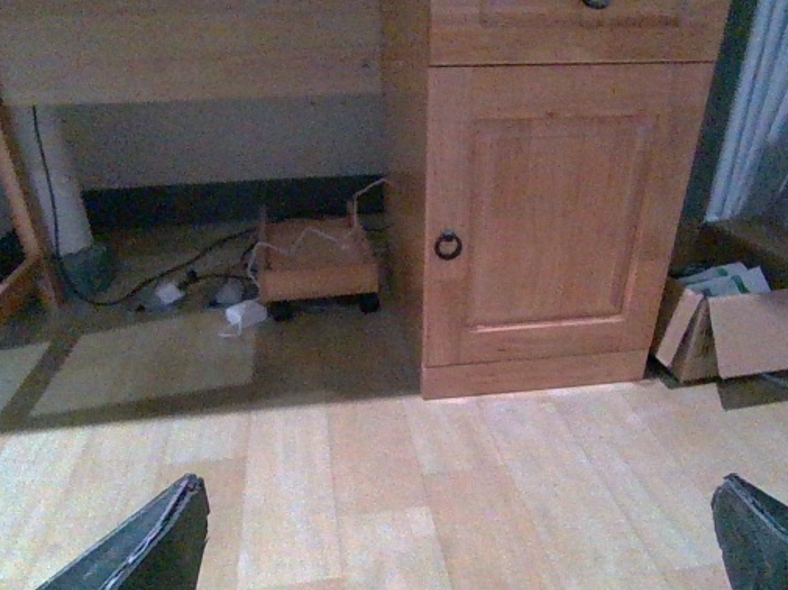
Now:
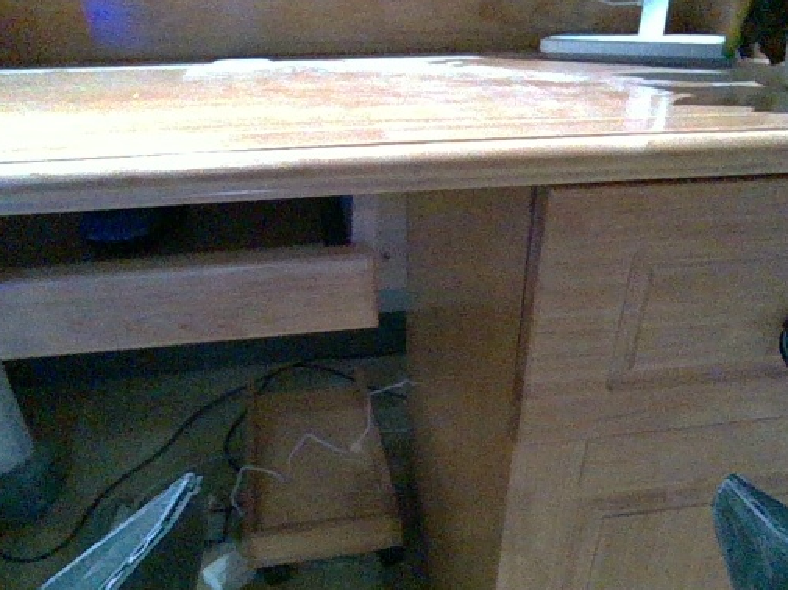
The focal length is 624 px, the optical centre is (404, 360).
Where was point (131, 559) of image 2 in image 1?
on the gripper
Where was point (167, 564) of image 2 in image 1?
on the gripper
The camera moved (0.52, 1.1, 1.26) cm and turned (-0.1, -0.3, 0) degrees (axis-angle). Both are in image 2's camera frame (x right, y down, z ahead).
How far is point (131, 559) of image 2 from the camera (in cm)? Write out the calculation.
Match in image 1: it moves with the camera, so can't triangulate
Depth ≈ 7.7 cm
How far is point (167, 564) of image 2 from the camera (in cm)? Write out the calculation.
Match in image 1: it moves with the camera, so can't triangulate
Depth ≈ 8.5 cm
